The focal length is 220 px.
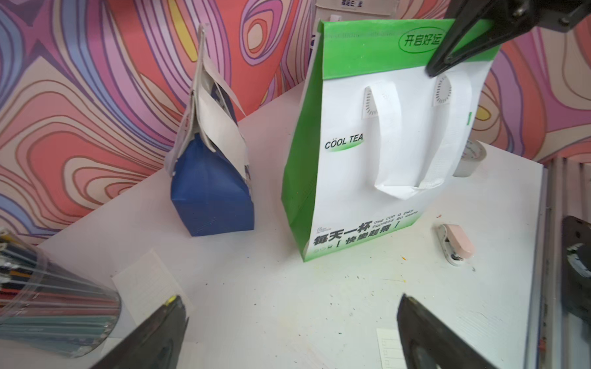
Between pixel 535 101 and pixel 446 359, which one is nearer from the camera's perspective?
pixel 446 359

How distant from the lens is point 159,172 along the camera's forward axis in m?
0.518

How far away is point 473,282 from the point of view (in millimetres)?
367

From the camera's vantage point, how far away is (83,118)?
0.386 metres

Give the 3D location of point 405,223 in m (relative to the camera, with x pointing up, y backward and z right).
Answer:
(-0.062, -0.381, 0.186)

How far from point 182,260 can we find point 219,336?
0.139 metres

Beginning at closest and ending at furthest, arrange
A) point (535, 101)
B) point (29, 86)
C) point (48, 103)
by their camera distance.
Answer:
point (29, 86), point (48, 103), point (535, 101)

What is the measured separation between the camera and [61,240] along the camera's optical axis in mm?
397

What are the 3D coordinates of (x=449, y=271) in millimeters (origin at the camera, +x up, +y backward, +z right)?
(-137, -377, 256)

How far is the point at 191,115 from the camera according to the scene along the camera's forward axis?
0.823 ft

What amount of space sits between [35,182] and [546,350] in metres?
0.824

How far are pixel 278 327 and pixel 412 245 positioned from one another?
0.877ft

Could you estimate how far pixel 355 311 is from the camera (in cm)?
33.6

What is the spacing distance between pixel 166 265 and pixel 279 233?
7.97 inches

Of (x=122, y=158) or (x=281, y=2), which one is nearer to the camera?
(x=122, y=158)

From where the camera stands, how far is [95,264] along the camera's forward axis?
1.219 feet

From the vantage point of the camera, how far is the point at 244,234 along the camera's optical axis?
41.5 cm

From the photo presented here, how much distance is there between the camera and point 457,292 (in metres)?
0.356

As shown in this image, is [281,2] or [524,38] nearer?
[524,38]

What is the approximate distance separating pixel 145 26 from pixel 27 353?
51.6 cm

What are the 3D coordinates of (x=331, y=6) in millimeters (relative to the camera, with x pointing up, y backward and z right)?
(409, -544, 86)

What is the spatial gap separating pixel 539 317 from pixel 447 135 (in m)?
0.323

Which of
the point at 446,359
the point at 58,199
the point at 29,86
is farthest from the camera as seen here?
the point at 58,199
